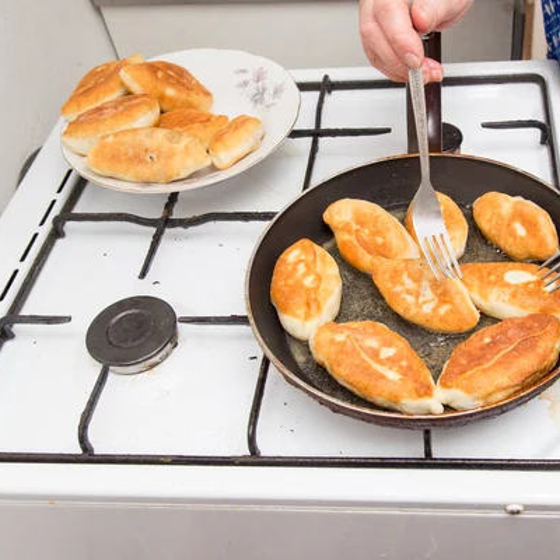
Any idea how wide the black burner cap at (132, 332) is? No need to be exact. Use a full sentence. The span of the black burner cap at (132, 332) from edge to edge is 7 centimeters.
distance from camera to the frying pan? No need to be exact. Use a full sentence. Seen from the camera, the frying pan lies at a depth of 82 centimeters.
